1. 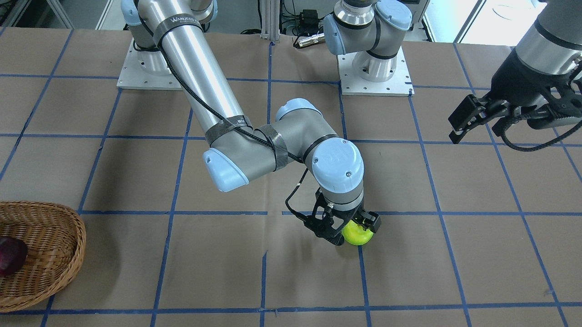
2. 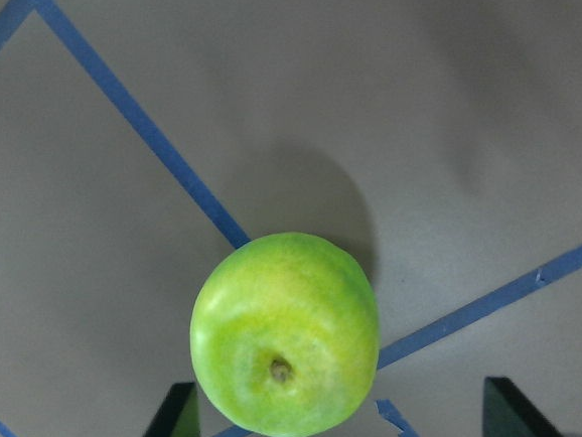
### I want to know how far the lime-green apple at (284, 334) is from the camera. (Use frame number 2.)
167 millimetres.

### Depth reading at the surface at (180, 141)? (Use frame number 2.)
221 millimetres.

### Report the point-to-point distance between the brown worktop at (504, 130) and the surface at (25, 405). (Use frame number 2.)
328 millimetres.

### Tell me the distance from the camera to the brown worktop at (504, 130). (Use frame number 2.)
190 millimetres.

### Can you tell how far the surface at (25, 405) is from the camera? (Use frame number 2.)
309 millimetres.

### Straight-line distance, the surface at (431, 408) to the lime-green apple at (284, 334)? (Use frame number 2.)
124 millimetres.

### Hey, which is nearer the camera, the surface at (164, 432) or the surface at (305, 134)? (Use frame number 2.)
The surface at (164, 432).

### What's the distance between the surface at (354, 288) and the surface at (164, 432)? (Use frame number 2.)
89 millimetres.

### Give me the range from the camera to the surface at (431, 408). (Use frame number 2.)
246 millimetres.

